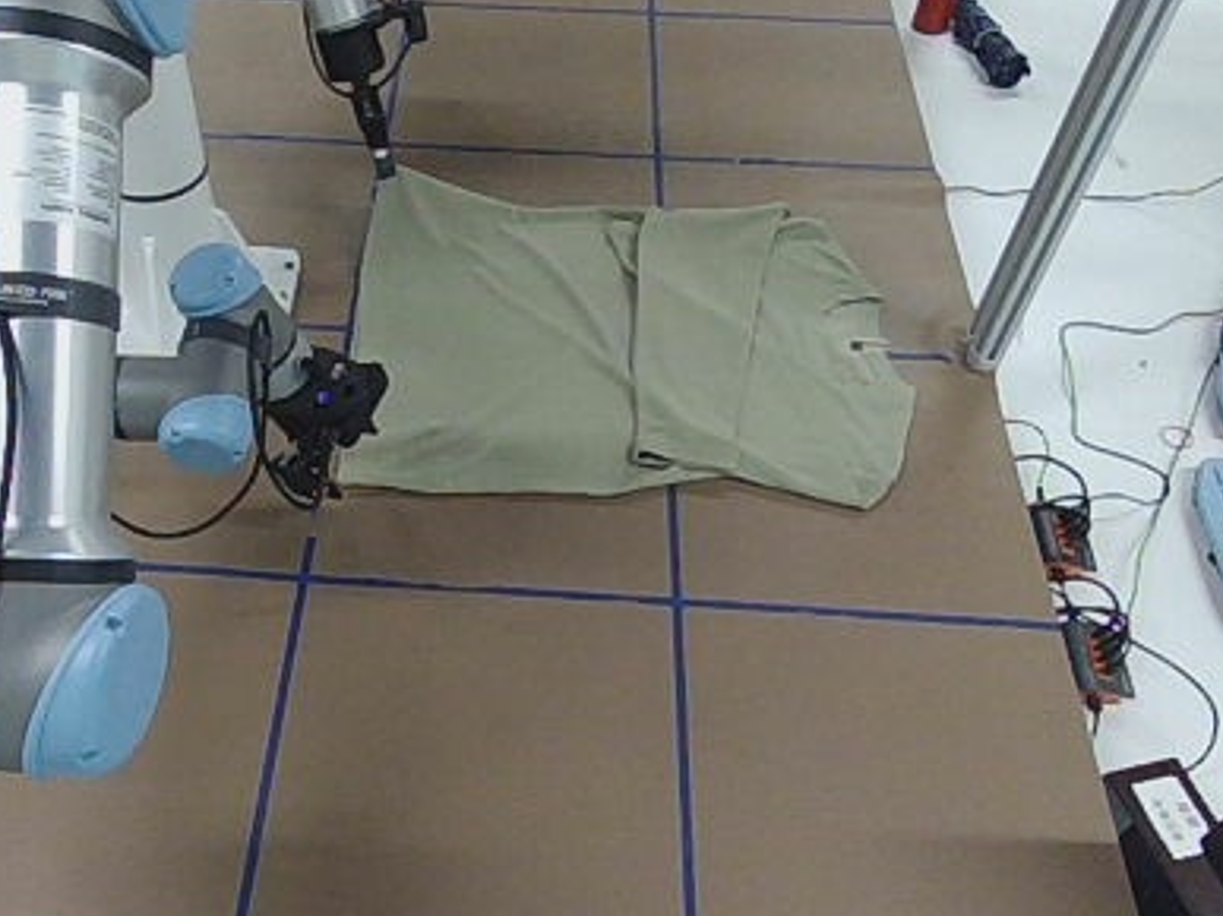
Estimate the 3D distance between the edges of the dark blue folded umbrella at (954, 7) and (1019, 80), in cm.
21.4
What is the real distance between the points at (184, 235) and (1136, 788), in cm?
115.7
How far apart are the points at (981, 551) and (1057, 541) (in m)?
0.166
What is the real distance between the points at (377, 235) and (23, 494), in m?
0.973
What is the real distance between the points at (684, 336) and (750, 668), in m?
0.494
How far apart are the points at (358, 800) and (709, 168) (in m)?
1.100
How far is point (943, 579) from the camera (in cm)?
125.4
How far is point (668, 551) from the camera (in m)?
1.271
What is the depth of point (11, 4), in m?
0.614
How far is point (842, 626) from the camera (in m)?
1.219
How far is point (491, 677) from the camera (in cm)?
118.1
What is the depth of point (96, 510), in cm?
67.7
